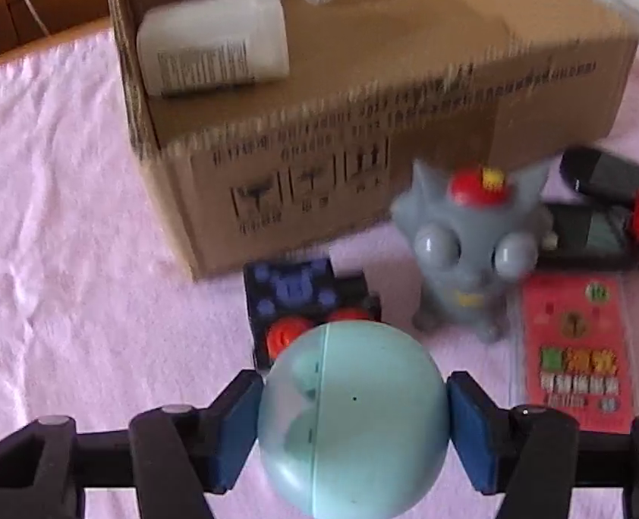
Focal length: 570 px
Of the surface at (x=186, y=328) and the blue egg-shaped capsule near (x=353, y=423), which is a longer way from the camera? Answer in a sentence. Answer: My answer is the surface at (x=186, y=328).
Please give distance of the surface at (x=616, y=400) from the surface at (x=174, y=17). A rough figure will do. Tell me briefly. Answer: Around 29 cm, point to point.
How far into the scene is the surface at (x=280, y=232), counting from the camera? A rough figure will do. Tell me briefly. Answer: Roughly 24 cm from the viewpoint.
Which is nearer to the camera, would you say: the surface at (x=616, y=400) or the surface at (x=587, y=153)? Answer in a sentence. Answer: It's the surface at (x=616, y=400).
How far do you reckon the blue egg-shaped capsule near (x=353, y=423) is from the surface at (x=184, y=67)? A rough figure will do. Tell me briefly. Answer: Roughly 23 cm.
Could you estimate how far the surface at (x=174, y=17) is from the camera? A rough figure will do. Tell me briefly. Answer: About 29 cm.
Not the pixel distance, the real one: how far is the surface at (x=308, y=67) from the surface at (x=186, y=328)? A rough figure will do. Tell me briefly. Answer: roughly 18 cm
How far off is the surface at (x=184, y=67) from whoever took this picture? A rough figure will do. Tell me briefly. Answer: Estimated at 29 cm.
